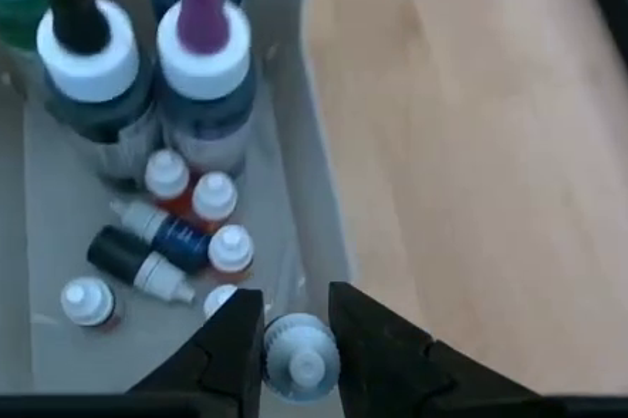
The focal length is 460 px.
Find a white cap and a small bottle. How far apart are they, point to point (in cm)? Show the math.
White cap: pixel (215, 196), depth: about 17.8 cm
Small bottle: pixel (121, 255), depth: about 19.1 cm
Offset in the image plane: about 4.6 cm
Depth offset = 19.1 - 17.8 = 1.3 cm
Distance = sqrt(offset in the image plane^2 + depth offset^2) = sqrt(4.6^2 + 1.3^2) = 4.8 cm
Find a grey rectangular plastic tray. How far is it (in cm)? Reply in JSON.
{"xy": [3, 212], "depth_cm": 19.0}
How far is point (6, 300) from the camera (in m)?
0.18
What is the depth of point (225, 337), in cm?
7.6
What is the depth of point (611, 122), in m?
0.25
